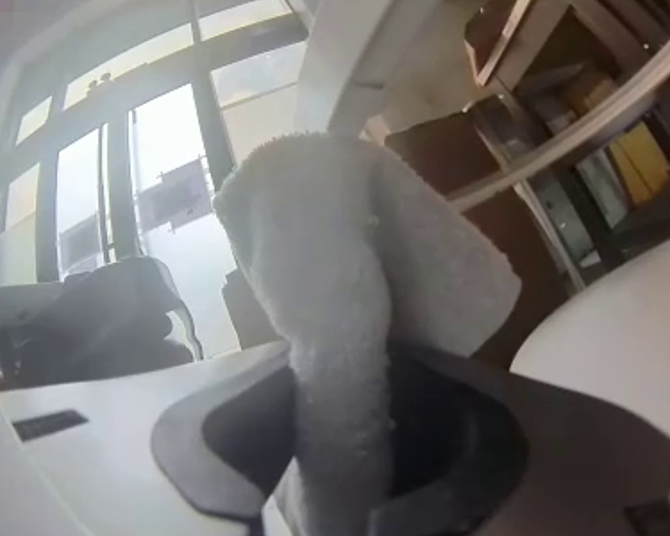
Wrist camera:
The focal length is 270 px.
Length of the straight line joining the spot at [270, 65] and the white terry cloth at [340, 252] (m)? A rough figure will do. Number only.
2.5

How far do you reckon the spot at [149, 6] is from the spot at [542, 272] (m)? A rough figure will do. Number only.
4.5

Quick one: the spot at [542, 272] or the white terry cloth at [340, 252], which is farther out from the camera?
spot at [542, 272]

How far does the spot at [286, 88] lie from the point of view of this shot (m)? A rough figure will do. Number only.
1.8

What's the depth to the spot at [149, 6] (m)? A rough figure will do. Number only.
2.0

Estimate how far from the lens the spot at [270, 65] is. I need it in m. A rough figure will do. Number only.
1.8

Give the depth of the spot at [279, 47] relative to the camera. I need it in m. A rough figure will do. Number only.
1.9

